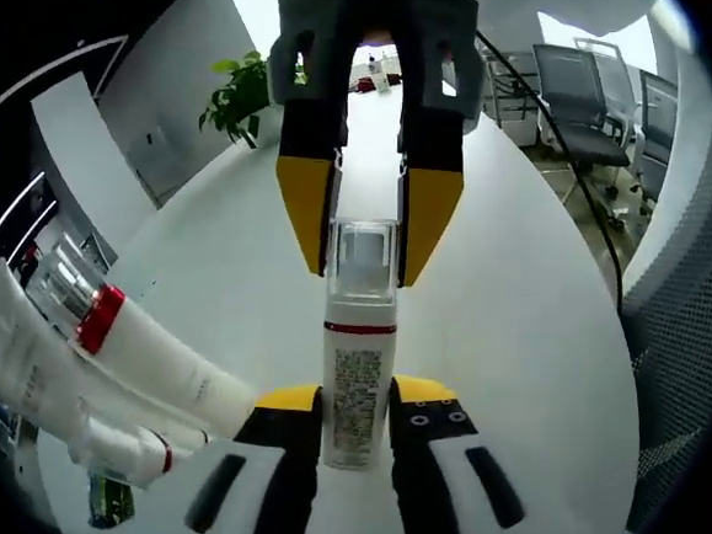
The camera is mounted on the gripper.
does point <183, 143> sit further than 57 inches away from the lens Yes.
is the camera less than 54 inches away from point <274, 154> Yes.
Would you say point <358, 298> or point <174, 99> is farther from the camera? point <174, 99>
